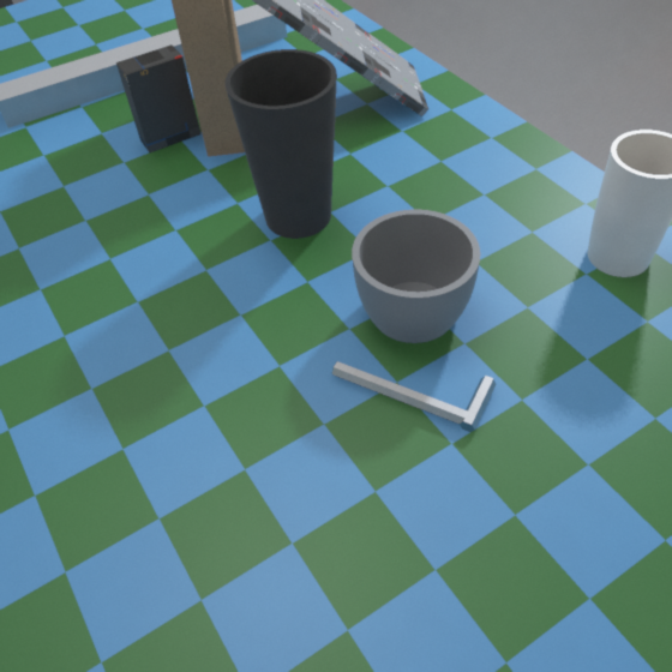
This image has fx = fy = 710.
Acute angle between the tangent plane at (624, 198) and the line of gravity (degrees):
0
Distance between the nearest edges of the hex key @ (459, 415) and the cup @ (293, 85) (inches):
4.4
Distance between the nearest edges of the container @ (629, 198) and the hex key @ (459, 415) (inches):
4.6
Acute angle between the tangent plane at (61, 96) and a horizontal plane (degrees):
90
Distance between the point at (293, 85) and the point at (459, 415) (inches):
9.1
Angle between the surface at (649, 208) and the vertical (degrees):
1
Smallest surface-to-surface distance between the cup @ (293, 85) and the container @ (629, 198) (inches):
6.3
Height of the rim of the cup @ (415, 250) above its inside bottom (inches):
1.9
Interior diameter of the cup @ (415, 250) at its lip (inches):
2.5
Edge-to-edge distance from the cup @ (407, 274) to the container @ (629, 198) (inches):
3.2
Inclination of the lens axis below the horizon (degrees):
50
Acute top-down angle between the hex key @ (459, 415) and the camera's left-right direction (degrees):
28
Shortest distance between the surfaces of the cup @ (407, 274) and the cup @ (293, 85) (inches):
2.2
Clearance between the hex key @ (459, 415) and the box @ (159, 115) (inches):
10.2
